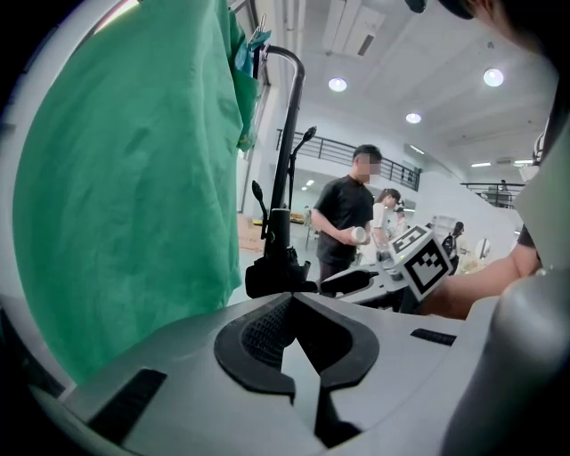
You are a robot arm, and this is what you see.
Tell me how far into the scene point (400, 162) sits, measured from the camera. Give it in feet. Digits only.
14.1
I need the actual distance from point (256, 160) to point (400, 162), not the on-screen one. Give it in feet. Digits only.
18.6
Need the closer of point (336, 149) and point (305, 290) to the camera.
point (305, 290)
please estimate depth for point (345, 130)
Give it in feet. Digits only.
13.6
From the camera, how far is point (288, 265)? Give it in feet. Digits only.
0.8
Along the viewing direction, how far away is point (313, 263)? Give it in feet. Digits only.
9.2
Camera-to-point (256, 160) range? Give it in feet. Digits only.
11.2
